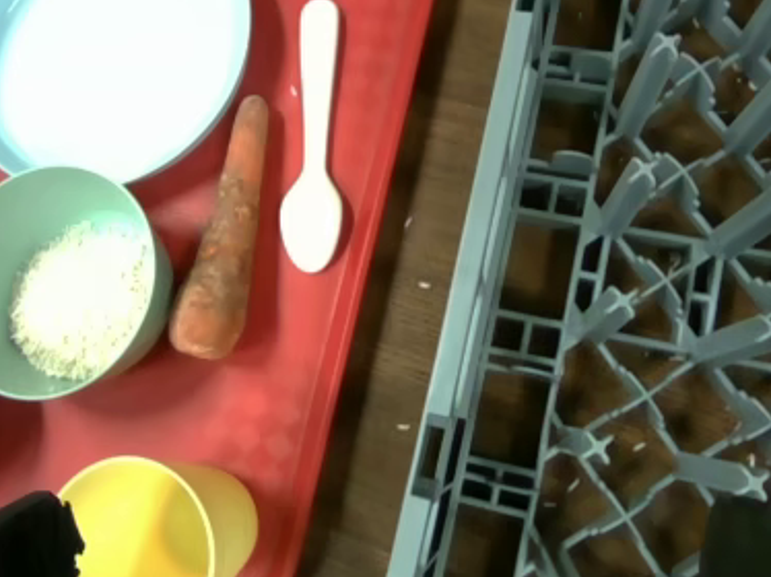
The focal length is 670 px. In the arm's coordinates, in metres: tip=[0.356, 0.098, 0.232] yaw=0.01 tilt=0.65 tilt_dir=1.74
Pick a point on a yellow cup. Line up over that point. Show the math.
Yellow cup: pixel (155, 540)
Spot straight below the gripper: (436, 467)
Gap right in the image ≈ -0.134 m
Gap up in the image ≈ -0.038 m
Image right, in the arm's axes = (cos(yaw), sin(yaw)) = (cos(0.01), sin(0.01)) = (1.000, 0.010)
Image up, in the arm's axes = (-sin(yaw), cos(yaw)) = (-0.010, 1.000)
Move = gap right × image right + gap up × image up = -0.134 × (1.000, 0.010) + (-0.038) × (-0.010, 1.000) = (-0.134, -0.039) m
Goal = tip + move = (0.356, 0.098) + (-0.134, -0.039) = (0.222, 0.059) m
Distance to move = √((-0.134)² + (-0.039)²) = 0.140 m
Lined up to begin with (within 0.02 m)? 0.140 ≥ 0.02, so no
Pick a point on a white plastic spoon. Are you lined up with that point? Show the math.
White plastic spoon: pixel (314, 143)
Spot straight below the gripper: (436, 467)
Gap right in the image ≈ -0.069 m
Gap up in the image ≈ 0.167 m
Image right, in the arm's axes = (cos(yaw), sin(yaw)) = (cos(0.01), sin(0.01)) = (1.000, 0.010)
Image up, in the arm's axes = (-sin(yaw), cos(yaw)) = (-0.010, 1.000)
Move = gap right × image right + gap up × image up = -0.069 × (1.000, 0.010) + 0.167 × (-0.010, 1.000) = (-0.071, 0.166) m
Goal = tip + move = (0.356, 0.098) + (-0.071, 0.166) = (0.285, 0.264) m
Distance to move = √((-0.071)² + 0.166²) = 0.181 m
Lined up (within 0.02 m)? 0.181 ≥ 0.02, so no
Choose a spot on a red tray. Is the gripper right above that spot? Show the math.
Red tray: pixel (392, 102)
Spot straight below the gripper: (436, 467)
Gap right in the image ≈ -0.025 m
Gap up in the image ≈ 0.186 m
Image right, in the arm's axes = (cos(yaw), sin(yaw)) = (cos(0.01), sin(0.01)) = (1.000, 0.010)
Image up, in the arm's axes = (-sin(yaw), cos(yaw)) = (-0.010, 1.000)
Move = gap right × image right + gap up × image up = -0.025 × (1.000, 0.010) + 0.186 × (-0.010, 1.000) = (-0.027, 0.186) m
Goal = tip + move = (0.356, 0.098) + (-0.027, 0.186) = (0.329, 0.284) m
Distance to move = √((-0.027)² + 0.186²) = 0.188 m
Lined up (within 0.02 m)? 0.188 ≥ 0.02, so no
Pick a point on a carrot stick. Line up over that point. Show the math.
Carrot stick: pixel (223, 231)
Spot straight below the gripper: (436, 467)
Gap right in the image ≈ -0.110 m
Gap up in the image ≈ 0.112 m
Image right, in the arm's axes = (cos(yaw), sin(yaw)) = (cos(0.01), sin(0.01)) = (1.000, 0.010)
Image up, in the arm's axes = (-sin(yaw), cos(yaw)) = (-0.010, 1.000)
Move = gap right × image right + gap up × image up = -0.110 × (1.000, 0.010) + 0.112 × (-0.010, 1.000) = (-0.111, 0.111) m
Goal = tip + move = (0.356, 0.098) + (-0.111, 0.111) = (0.245, 0.209) m
Distance to move = √((-0.111)² + 0.111²) = 0.157 m
Lined up to begin with (within 0.02 m)? 0.157 ≥ 0.02, so no
